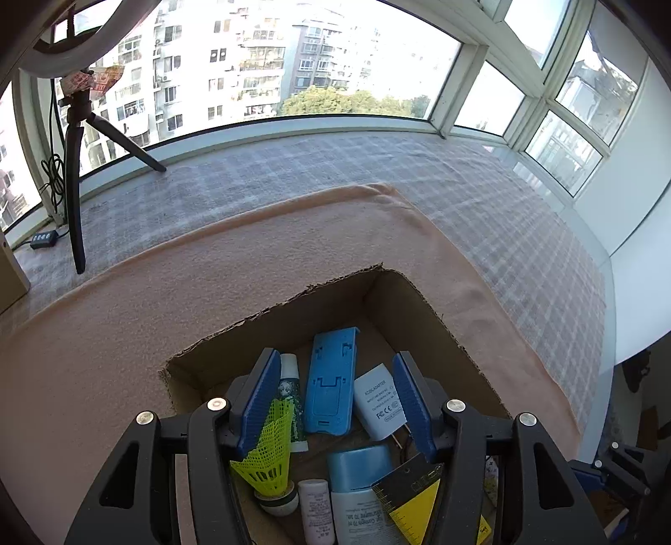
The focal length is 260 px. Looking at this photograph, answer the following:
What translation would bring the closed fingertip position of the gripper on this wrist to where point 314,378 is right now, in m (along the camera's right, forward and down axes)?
(-0.016, 0.046, 0.032)

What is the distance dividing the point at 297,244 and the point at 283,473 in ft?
0.688

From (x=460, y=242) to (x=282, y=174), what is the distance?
272 millimetres

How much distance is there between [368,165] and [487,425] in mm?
418

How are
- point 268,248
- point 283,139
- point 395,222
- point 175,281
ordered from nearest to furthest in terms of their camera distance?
point 175,281, point 268,248, point 395,222, point 283,139

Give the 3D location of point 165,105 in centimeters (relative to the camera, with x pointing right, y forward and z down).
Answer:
(-26.6, 25.9, -28.1)

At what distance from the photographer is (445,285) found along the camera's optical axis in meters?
0.277

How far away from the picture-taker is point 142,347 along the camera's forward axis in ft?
0.551

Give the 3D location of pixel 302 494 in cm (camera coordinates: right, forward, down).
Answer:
(-2.2, 12.5, 13.3)

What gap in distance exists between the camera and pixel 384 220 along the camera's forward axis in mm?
317

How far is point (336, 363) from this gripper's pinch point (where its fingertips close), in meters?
0.049

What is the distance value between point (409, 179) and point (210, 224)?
1.068 ft

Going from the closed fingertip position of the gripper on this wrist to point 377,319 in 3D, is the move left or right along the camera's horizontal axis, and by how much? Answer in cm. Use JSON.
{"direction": "right", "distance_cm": 3.4}

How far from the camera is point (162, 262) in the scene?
21.5 cm

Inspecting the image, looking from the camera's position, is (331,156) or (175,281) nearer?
(175,281)

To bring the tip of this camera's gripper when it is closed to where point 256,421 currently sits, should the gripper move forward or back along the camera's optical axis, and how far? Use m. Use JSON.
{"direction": "back", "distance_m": 0.055}

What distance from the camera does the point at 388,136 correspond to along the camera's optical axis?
50.8cm

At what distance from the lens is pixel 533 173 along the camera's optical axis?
819 millimetres

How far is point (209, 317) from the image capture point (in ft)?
0.653

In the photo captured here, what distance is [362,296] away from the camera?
20.6 cm

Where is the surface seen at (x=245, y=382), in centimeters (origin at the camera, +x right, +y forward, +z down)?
(-3.4, 8.8, 3.6)

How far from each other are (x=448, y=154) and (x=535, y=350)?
0.505 metres

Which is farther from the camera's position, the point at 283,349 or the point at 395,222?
the point at 395,222

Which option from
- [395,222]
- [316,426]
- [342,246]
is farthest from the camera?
[395,222]

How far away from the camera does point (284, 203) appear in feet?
0.940

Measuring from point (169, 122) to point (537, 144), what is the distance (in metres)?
1.517
